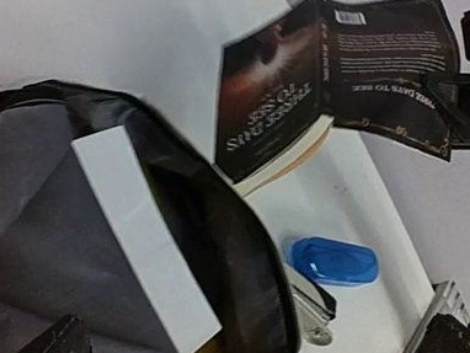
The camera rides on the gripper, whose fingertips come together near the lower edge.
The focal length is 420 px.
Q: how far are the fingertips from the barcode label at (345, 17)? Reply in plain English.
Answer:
About 35.6 centimetres straight-line.
